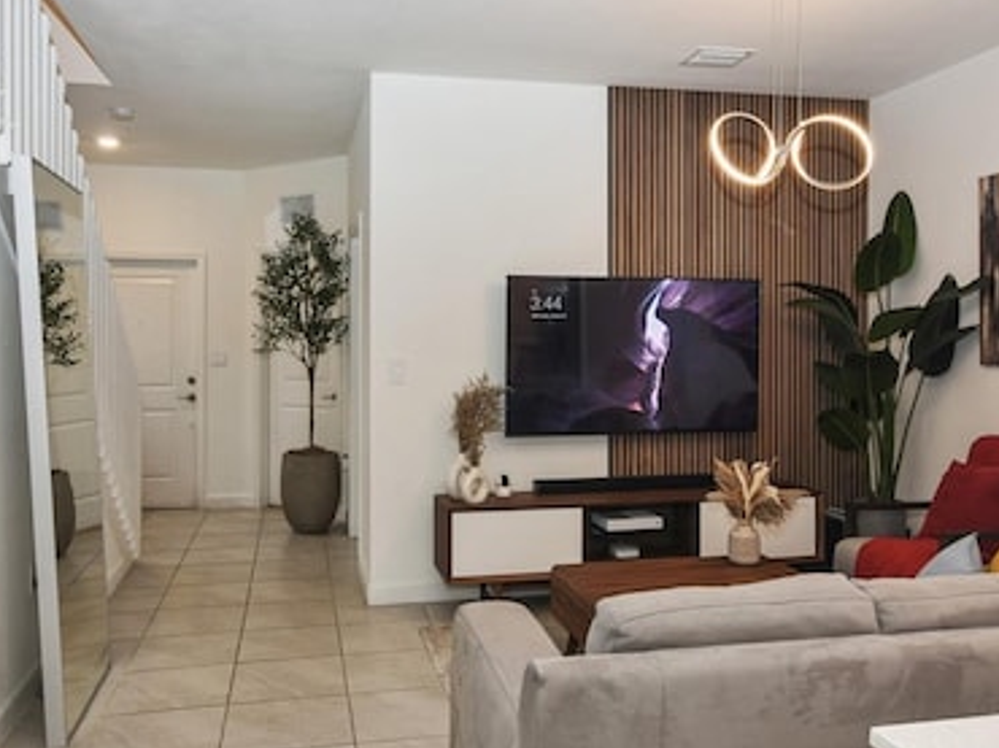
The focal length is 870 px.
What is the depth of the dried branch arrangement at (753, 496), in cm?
351.0
